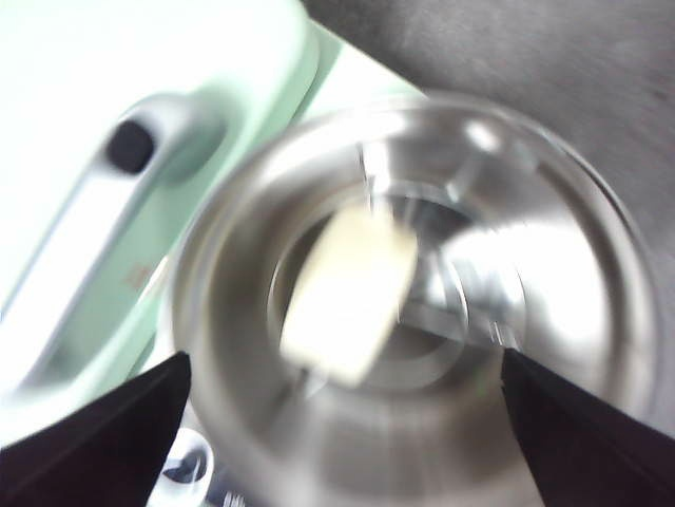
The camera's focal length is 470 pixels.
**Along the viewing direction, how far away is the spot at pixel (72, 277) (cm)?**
The distance between the lens and the spot at pixel (72, 277) is 17.3 centimetres.

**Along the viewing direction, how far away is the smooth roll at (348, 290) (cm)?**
The distance between the lens and the smooth roll at (348, 290) is 17.3 centimetres.

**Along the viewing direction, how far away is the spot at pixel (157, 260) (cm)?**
The distance between the lens and the spot at pixel (157, 260) is 20.8 centimetres.

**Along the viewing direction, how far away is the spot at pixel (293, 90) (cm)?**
The distance between the lens and the spot at pixel (293, 90) is 21.3 centimetres.

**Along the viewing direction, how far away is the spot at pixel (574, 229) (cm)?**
The distance between the lens and the spot at pixel (574, 229) is 15.9 centimetres.

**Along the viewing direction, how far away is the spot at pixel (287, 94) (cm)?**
The distance between the lens and the spot at pixel (287, 94) is 21.0 centimetres.

